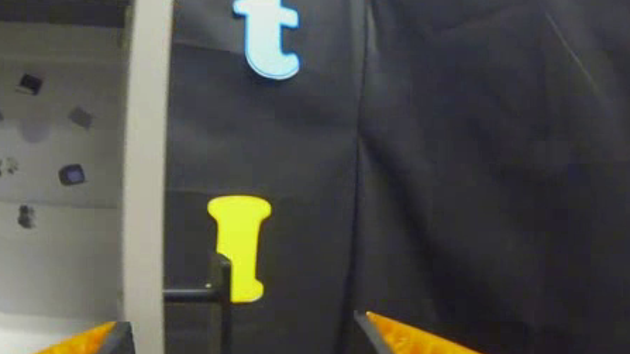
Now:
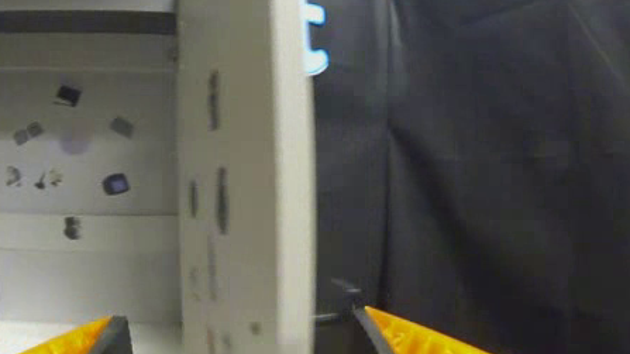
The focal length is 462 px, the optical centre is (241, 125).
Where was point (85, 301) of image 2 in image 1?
[35, 291]
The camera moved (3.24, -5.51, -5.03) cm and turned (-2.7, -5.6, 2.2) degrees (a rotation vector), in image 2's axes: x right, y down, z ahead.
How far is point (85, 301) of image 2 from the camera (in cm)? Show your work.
Same point in image 1: (35, 291)
Lens distortion: too large to triangulate
Depth by eye ~ 73.7 cm
